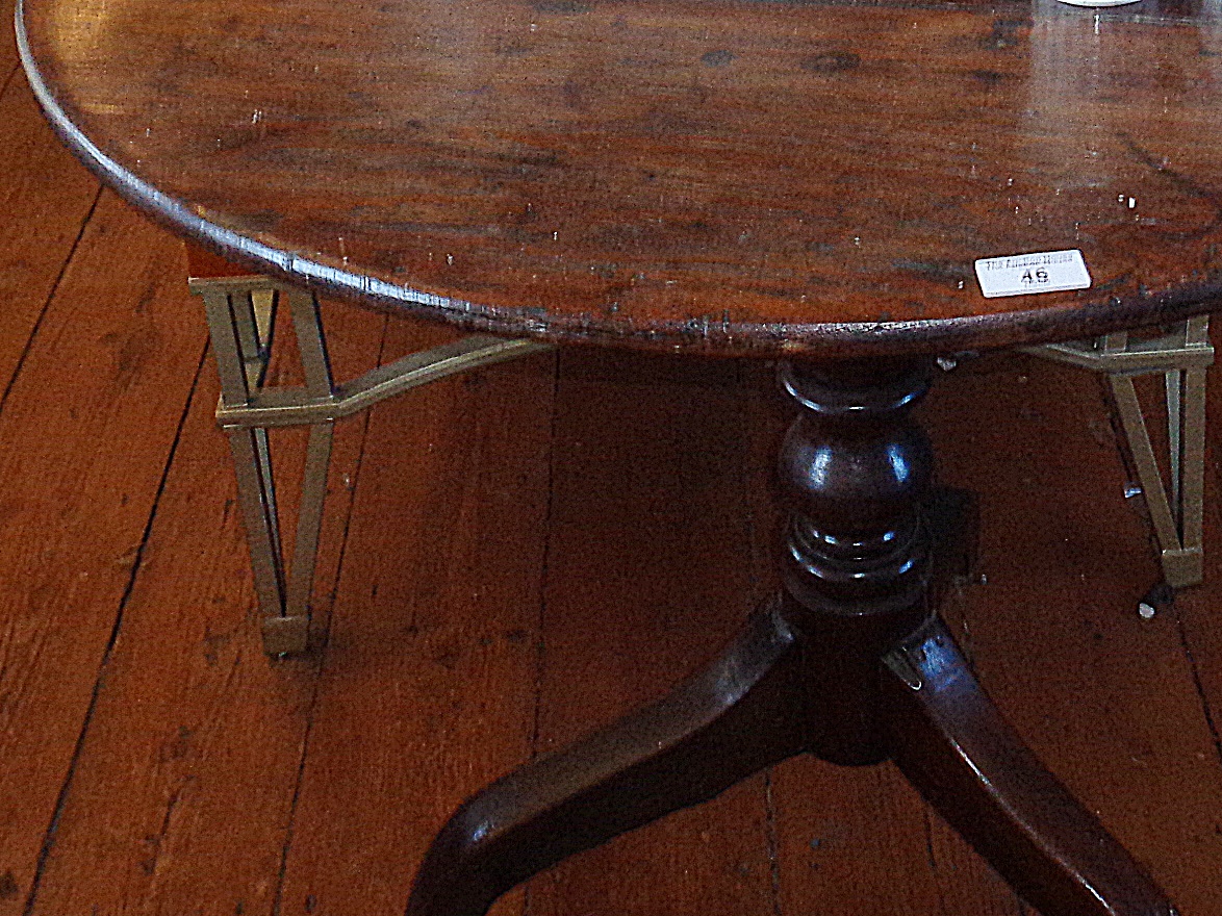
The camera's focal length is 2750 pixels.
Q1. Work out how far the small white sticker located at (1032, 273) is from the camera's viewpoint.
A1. 111.3 centimeters

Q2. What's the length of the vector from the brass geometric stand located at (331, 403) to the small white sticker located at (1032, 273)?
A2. 62.6 centimeters

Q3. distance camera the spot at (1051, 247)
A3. 112.6 centimeters

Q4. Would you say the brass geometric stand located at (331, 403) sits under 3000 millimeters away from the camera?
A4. Yes

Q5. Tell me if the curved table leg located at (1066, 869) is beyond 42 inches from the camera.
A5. Yes

